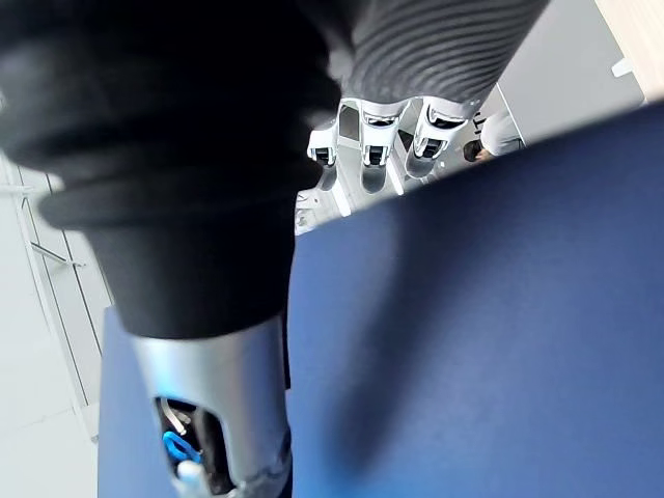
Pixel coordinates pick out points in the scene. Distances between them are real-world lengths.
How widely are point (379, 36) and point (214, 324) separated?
0.251 feet

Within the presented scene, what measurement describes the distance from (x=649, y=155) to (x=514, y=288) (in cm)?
5.2

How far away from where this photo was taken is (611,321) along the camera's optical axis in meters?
0.088

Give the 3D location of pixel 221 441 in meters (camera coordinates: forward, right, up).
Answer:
(0.067, -0.022, -0.039)

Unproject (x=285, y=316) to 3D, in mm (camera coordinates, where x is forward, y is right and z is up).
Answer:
(75, -9, -13)

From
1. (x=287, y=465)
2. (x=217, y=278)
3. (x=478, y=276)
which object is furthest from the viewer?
(x=478, y=276)

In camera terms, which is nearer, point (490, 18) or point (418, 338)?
point (490, 18)

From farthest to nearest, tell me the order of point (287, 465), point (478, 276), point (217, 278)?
point (478, 276) > point (287, 465) > point (217, 278)

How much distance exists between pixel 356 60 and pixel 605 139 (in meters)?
0.080

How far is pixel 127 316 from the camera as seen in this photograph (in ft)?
0.225

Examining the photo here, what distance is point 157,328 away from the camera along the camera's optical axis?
0.222 ft

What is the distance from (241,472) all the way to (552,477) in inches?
3.60

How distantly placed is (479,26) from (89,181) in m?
0.092

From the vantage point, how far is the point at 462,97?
98mm

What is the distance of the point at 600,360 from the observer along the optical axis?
0.290 feet

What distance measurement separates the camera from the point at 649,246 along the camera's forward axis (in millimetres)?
84

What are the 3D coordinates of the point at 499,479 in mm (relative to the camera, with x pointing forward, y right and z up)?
(99, 57, -70)

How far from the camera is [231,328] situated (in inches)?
2.77

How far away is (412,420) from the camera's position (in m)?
0.118

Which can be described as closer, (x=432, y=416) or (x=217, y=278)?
(x=217, y=278)

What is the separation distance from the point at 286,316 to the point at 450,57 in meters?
0.079

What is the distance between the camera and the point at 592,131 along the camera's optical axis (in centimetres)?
9.4

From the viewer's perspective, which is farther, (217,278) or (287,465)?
(287,465)
